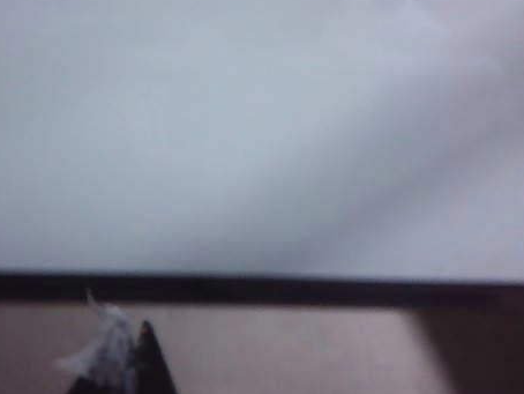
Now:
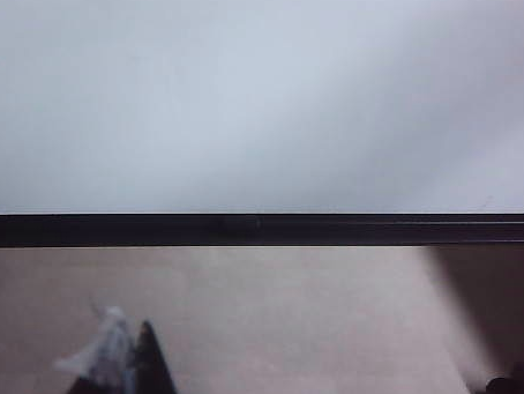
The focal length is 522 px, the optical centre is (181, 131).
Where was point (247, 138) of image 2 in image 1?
[225, 208]
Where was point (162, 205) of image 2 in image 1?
[146, 264]
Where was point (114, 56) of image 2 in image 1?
[109, 135]
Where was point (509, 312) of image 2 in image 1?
[478, 351]
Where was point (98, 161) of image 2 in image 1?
[90, 224]
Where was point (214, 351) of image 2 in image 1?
[192, 384]
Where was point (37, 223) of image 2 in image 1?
[31, 278]
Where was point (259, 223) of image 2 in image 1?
[234, 283]
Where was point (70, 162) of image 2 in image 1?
[65, 225]
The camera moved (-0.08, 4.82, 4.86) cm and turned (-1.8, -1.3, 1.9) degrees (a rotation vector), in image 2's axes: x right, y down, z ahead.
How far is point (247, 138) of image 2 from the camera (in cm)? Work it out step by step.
Match in image 1: (225, 208)
Lens distortion: small
Corrected for the turn = (225, 208) rotated by (1.8, 1.3, -1.9) degrees = (239, 190)
Parallax in y = 190 - 138 = 52 px
Pixels from centre = 190 - 131 = 59 px
Depth = (focal length * move down - pixels from centre * move ahead) / parallax = (522 * 4.82 - 59 * 4.86) / 52 = (2516.04 - 286.74) / 52 = 2229.3 / 52 = 42.9 cm
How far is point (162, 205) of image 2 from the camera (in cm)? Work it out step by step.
Match in image 1: (146, 264)
Lens distortion: small
Corrected for the turn = (146, 264) rotated by (1.8, 1.3, -1.9) degrees = (162, 247)
Parallax in y = 247 - 205 = 42 px
Pixels from centre = 247 - 131 = 116 px
Depth = (focal length * move down - pixels from centre * move ahead) / parallax = (522 * 4.82 - 116 * 4.86) / 42 = (2516.04 - 563.76) / 42 = 1952.28 / 42 = 46.5 cm
